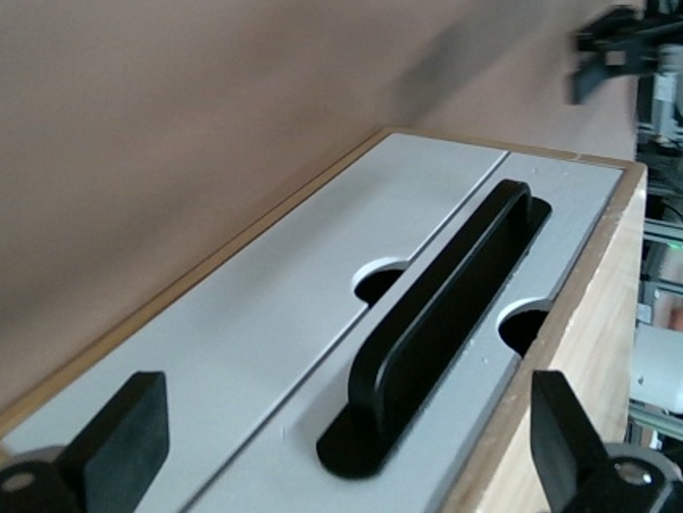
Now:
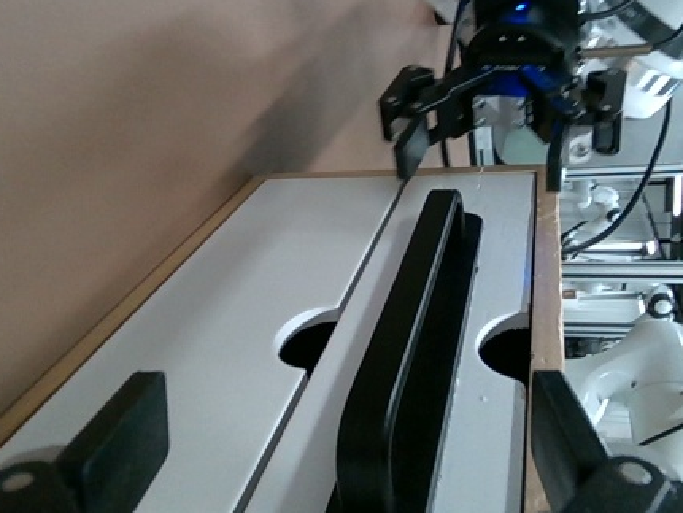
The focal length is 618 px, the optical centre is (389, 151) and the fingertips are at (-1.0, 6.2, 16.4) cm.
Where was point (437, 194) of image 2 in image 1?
[506, 184]
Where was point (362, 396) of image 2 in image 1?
[380, 337]
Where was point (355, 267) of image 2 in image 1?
[434, 228]
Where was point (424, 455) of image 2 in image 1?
[422, 388]
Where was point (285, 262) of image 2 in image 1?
[382, 213]
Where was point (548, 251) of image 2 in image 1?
[595, 250]
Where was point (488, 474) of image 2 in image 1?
[463, 413]
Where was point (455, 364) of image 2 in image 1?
[473, 328]
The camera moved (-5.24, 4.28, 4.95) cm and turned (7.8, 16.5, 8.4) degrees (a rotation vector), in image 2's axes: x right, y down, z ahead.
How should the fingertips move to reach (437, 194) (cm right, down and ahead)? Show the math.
Match in image 1: (506, 184)
Lens distortion: small
With the camera's turn undone = (506, 184) rotated by (-7.8, -16.5, -8.4) degrees = (337, 264)
Parallax in x = 337 − 437 = -100 px
Pixels from centre = 337 − 389 = -52 px
Depth = (focal length × move right − pixels from centre × move ahead) ÷ parallax = (618 × (-5.24) − (-52) × 4.95) ÷ (-100) = (-3238.32 − (-257.4)) ÷ (-100) = -2980.92 ÷ (-100) = 29.8 cm
Right of the camera = (x − centre x) × depth ÷ focal length = (437 − 389) × 29.8 ÷ 618 = 2.3 cm
Down from the camera = (y − centre y) × depth ÷ focal length = (194 − 151) × 29.8 ÷ 618 = 2.1 cm
From the fingertips = (right, down, depth) − fingertips = (2.3, 2.1, 29.8) − (-1.0, 6.2, 16.4) = (3.3, -4.1, 13.4) cm
Would closing now pinch that exact spot? no
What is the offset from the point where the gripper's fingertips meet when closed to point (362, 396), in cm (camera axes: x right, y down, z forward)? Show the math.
Match in image 1: (380, 337)
Lens distortion: small
With the camera's turn undone = (380, 337) rotated by (-7.8, -16.5, -8.4) degrees = (228, 457)
Parallax in x = 228 − 362 = -134 px
Pixels from centre = 228 − 389 = -161 px
Depth = (focal length × move right − pixels from centre × move ahead) ÷ parallax = (618 × (-5.24) − (-161) × 4.95) ÷ (-134) = (-3238.32 − (-796.95)) ÷ (-134) = -2441.37 ÷ (-134) = 18.2 cm
Right of the camera = (x − centre x) × depth ÷ focal length = (362 − 389) × 18.2 ÷ 618 = -0.8 cm
Down from the camera = (y − centre y) × depth ÷ focal length = (396 − 151) × 18.2 ÷ 618 = 7.2 cm
From the fingertips = (right, down, depth) − fingertips = (-0.8, 7.2, 18.2) − (-1.0, 6.2, 16.4) = (0.2, 1.0, 1.8) cm
Would closing now pinch that exact spot? no
